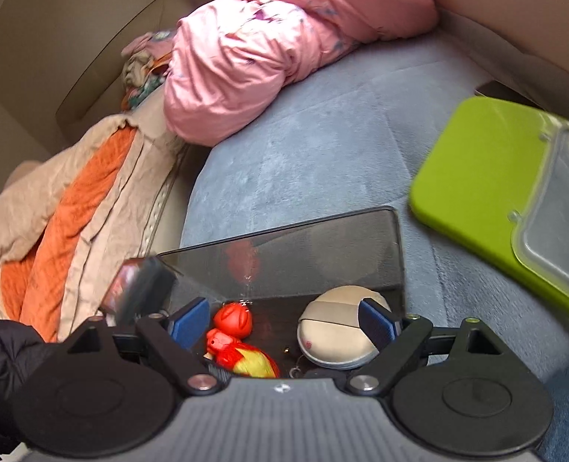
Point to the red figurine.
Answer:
(232,328)

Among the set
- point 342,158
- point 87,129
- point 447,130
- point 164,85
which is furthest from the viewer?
point 87,129

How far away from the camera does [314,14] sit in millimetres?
589

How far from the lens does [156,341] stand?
0.239ft

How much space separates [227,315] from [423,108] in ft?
1.580

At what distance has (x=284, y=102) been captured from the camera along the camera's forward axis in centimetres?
71.0

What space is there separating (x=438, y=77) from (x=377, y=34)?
0.295 m

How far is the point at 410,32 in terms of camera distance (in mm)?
569

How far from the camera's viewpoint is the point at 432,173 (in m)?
0.325

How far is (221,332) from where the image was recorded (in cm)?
34.1

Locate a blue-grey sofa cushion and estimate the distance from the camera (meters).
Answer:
[319,135], 0.543 meters

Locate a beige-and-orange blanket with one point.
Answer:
[60,195]

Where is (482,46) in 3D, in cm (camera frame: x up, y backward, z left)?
(42.1, -39.3, -44.1)

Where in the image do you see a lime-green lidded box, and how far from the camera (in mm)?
(486,180), 262 mm

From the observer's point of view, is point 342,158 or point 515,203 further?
point 342,158

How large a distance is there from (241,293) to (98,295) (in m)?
0.503

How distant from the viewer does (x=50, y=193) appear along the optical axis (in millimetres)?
679

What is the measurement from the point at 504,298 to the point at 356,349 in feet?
0.545

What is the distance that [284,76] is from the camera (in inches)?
26.36

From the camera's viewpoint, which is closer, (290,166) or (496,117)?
(496,117)

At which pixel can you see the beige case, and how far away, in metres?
[338, 332], 0.257 metres

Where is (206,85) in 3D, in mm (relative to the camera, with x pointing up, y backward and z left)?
(380, -627, 201)

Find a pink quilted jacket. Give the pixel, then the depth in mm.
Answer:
(264,54), 560 mm
